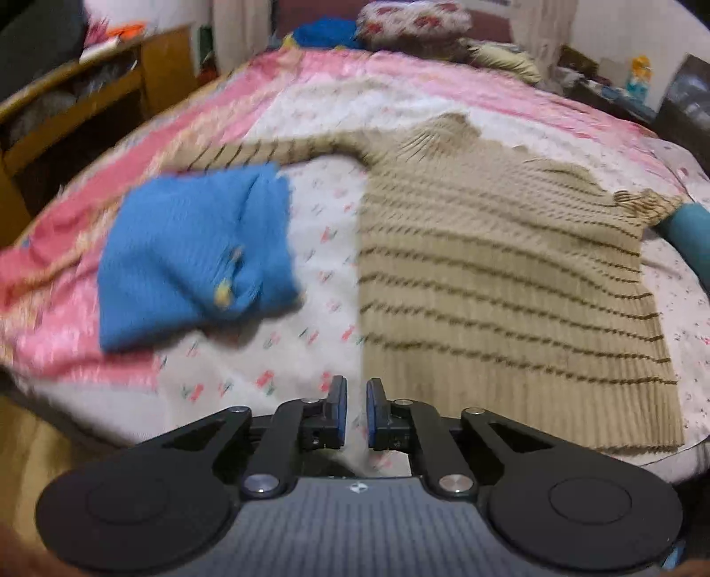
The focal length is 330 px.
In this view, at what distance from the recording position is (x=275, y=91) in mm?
662

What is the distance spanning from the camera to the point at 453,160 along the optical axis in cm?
41.4

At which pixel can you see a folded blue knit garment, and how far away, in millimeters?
[195,253], 239 millimeters

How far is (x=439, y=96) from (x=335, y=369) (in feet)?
2.384

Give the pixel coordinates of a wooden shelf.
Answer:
(75, 102)

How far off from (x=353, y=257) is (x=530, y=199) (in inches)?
10.04

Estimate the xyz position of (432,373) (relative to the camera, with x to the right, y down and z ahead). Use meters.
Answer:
(0.055, 0.048, 0.234)

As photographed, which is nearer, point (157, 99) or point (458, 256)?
point (458, 256)

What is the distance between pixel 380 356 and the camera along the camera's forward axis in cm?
24.0

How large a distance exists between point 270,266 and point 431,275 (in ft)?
0.442

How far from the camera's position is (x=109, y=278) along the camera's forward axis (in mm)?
231

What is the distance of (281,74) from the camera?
0.775 m

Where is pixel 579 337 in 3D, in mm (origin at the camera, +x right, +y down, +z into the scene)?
(207, 28, 257)

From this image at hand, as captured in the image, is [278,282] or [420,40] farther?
[420,40]

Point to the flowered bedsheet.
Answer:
[323,248]

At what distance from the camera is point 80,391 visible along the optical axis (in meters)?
0.207

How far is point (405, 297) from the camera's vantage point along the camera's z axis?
0.265 m

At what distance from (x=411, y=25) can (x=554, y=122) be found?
3.821 ft

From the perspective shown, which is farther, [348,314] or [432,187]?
[432,187]

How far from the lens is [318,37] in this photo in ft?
4.797
